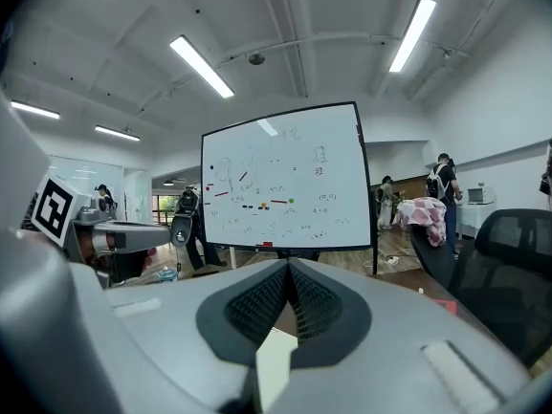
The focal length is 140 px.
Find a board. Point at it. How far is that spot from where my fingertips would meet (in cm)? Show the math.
Where the fingertips would meet: at (281, 257), depth ≈ 10.7 cm
Board: at (284, 180), depth ≈ 90.5 cm
Forward = object depth - fingertip depth = 90.5 - 10.7 = 79.8 cm
Right of the fingertips ≈ -2.7 cm
Down from the fingertips ≈ -11.2 cm
Straight-line distance = sqrt(forward^2 + right^2 + down^2) = sqrt(79.8^2 + (-2.7)^2 + (-11.2)^2) = 80.6 cm
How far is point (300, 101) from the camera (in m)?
3.035
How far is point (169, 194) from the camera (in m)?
5.408
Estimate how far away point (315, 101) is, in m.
2.982
